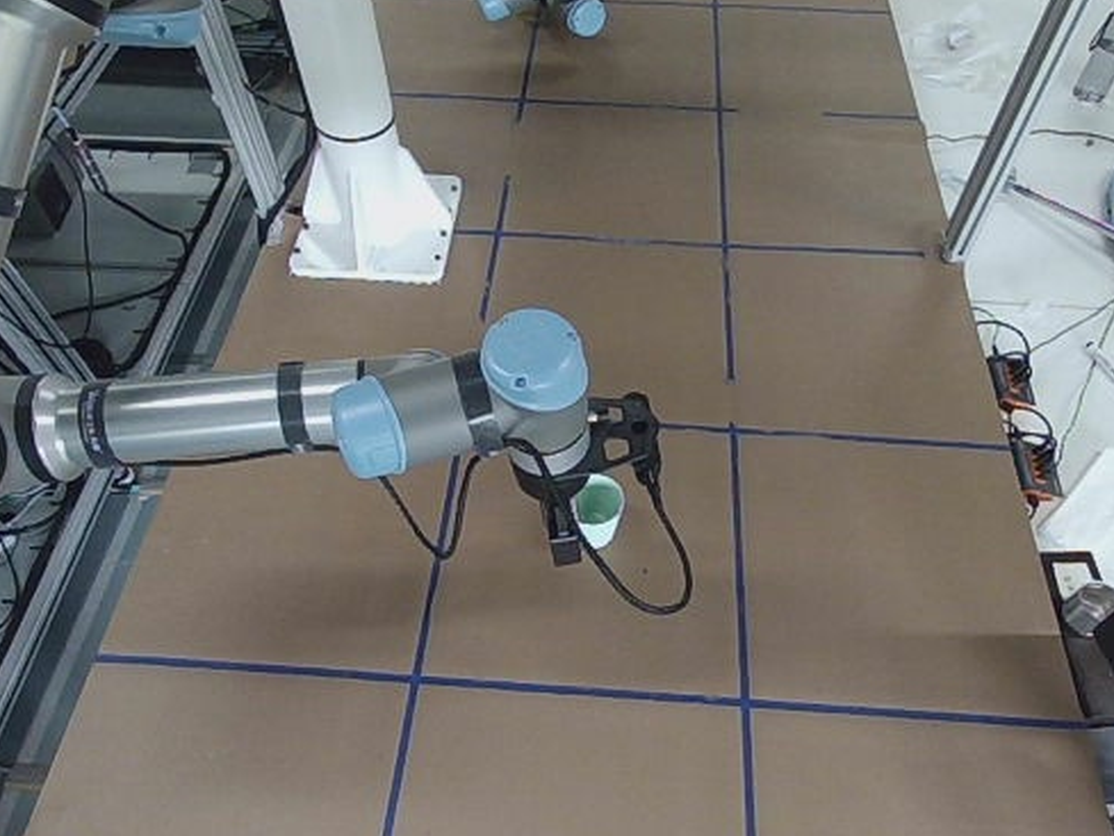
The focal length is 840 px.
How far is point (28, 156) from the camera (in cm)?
57.8
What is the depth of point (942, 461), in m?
1.210
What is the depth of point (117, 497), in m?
2.111
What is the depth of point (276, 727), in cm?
98.8
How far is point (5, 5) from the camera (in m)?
0.526
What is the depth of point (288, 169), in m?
1.399
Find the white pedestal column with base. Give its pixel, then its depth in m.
(374, 212), 1.383 m
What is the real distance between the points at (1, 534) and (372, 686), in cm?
140.5
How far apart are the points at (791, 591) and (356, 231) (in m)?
0.886
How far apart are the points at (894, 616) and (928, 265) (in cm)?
66.6
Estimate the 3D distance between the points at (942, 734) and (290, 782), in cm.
75.4
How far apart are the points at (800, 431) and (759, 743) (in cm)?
46.6
